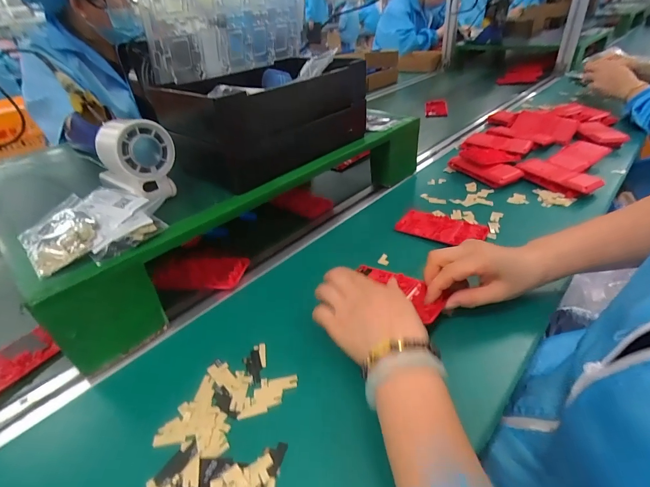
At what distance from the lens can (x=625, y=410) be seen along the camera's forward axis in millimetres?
186

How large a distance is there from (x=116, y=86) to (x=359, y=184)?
77.7cm

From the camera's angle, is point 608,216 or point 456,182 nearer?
point 608,216

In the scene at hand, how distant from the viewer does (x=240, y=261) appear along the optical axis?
0.460m

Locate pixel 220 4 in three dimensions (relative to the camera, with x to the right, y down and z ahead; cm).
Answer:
(-14.1, -32.0, 46.8)

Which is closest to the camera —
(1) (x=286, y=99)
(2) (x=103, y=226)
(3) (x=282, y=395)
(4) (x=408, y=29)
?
(3) (x=282, y=395)

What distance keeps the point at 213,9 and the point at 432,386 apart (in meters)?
0.515

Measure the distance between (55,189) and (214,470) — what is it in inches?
19.47

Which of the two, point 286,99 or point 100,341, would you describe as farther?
point 286,99

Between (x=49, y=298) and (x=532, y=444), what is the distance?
1.382ft

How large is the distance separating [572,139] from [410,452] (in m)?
0.758

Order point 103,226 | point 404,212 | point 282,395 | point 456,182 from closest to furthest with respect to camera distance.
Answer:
point 282,395 < point 103,226 < point 404,212 < point 456,182

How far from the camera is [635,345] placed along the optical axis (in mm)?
192

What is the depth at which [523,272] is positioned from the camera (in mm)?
345

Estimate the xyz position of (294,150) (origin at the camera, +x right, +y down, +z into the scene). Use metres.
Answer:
(-0.041, -0.126, 0.471)

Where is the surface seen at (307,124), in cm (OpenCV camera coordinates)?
(-2.3, -15.6, 45.7)

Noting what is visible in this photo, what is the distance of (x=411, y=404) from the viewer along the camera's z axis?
23.6 centimetres

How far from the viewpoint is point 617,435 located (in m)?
0.190

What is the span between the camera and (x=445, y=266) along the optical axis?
0.354 meters

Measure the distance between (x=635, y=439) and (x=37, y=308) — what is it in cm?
41.4

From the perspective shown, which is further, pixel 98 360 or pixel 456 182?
pixel 456 182

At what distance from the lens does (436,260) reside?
14.15 inches

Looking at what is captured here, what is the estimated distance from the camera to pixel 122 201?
1.233ft
